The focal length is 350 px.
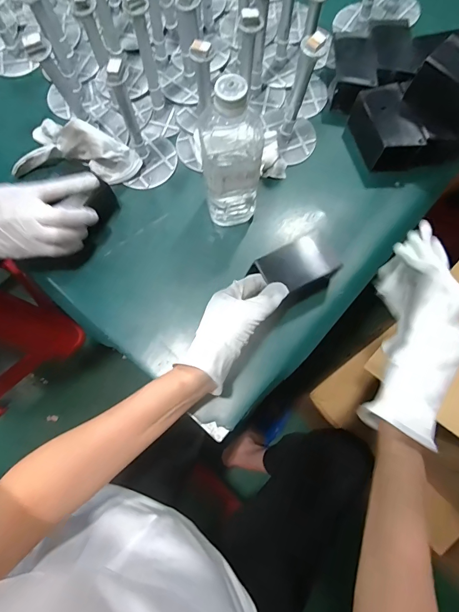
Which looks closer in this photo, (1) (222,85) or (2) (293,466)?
(1) (222,85)

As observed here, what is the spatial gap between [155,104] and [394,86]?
340mm

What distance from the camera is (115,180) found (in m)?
0.505

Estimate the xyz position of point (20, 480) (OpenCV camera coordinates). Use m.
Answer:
(-0.203, 0.170, 0.344)

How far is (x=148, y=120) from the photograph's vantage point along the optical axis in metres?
0.539

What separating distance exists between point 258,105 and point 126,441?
0.511 metres

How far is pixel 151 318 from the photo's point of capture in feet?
1.540

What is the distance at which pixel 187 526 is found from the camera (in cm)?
47.8

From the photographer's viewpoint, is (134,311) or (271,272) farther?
(134,311)

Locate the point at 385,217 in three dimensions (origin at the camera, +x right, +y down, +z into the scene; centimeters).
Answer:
(22.1, -12.6, 50.0)

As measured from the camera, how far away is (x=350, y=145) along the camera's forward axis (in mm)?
531

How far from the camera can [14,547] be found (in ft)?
1.066

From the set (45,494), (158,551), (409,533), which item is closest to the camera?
(409,533)

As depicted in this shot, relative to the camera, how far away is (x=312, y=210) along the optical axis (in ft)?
1.675

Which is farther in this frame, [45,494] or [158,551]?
[158,551]

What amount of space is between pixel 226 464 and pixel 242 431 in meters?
0.097

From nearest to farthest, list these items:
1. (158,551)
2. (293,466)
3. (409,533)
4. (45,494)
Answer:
(409,533) < (45,494) < (158,551) < (293,466)

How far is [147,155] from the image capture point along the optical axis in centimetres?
51.3

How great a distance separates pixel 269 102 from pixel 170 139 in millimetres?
165

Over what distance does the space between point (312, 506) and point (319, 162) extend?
1.902ft

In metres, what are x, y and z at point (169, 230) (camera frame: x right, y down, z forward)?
(-0.084, -0.106, 0.494)

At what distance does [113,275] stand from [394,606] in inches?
17.99

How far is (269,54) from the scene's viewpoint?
571 millimetres
